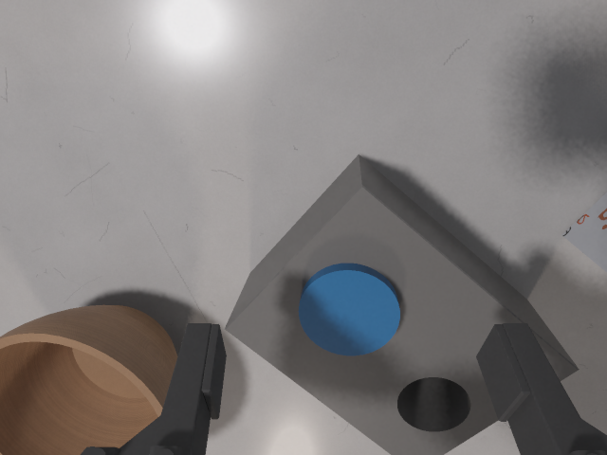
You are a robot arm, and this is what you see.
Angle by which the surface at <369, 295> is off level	0°
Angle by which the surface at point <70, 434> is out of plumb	20°
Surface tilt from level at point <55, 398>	66°
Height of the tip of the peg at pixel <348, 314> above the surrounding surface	6 mm
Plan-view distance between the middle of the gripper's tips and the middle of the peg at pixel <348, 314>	14 mm
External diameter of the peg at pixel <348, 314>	38 mm
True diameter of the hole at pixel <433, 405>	30 mm
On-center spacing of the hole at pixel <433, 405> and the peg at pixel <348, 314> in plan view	59 mm
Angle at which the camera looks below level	68°
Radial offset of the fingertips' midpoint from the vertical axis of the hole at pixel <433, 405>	70 mm
